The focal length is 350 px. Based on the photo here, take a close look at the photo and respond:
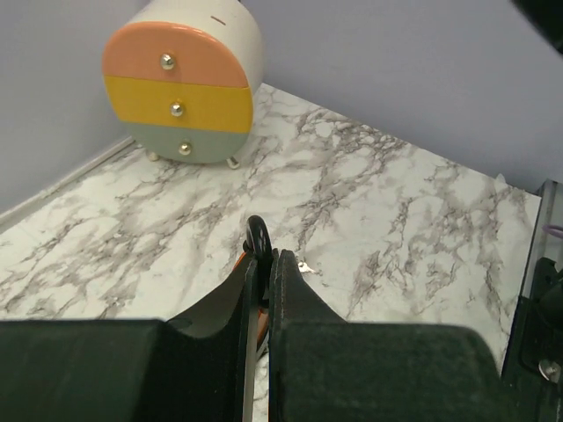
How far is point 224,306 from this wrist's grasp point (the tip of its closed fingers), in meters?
0.064

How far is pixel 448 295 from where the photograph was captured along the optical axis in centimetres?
50.2

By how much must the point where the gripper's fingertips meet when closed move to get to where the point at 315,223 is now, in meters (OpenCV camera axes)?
(0.058, -0.005, 0.425)

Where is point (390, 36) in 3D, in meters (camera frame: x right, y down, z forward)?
(0.205, -0.348, 0.664)

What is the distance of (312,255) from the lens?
1.751ft

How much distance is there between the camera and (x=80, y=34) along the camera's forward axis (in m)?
0.526

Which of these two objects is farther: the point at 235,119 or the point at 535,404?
the point at 235,119

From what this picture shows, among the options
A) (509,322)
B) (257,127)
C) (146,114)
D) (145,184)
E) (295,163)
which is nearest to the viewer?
(509,322)

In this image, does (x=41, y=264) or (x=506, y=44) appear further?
(x=506, y=44)

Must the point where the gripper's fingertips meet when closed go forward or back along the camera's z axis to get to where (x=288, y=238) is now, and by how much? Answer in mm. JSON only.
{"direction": "forward", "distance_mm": 402}

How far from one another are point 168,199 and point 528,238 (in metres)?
0.617

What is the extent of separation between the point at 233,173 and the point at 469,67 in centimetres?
47.2

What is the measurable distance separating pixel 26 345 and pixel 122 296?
1.615 feet

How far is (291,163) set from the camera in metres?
0.665

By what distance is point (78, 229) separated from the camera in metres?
0.539

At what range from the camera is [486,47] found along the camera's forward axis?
1.929ft

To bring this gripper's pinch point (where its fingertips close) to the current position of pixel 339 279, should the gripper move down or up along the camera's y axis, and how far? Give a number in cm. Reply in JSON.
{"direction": "down", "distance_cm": 7.5}

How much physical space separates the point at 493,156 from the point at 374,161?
0.247 meters

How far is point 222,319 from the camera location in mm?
77

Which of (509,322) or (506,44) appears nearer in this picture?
(509,322)

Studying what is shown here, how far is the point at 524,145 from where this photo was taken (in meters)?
0.647

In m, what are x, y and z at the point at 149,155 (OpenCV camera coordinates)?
(-0.258, -0.115, 0.652)

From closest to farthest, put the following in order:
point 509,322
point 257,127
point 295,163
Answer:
1. point 509,322
2. point 295,163
3. point 257,127

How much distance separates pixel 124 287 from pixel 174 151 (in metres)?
0.248

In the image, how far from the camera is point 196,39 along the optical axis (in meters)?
0.460

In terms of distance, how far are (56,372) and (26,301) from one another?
0.549 meters

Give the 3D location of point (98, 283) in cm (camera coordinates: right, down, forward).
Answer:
(-26.2, 9.6, 48.3)
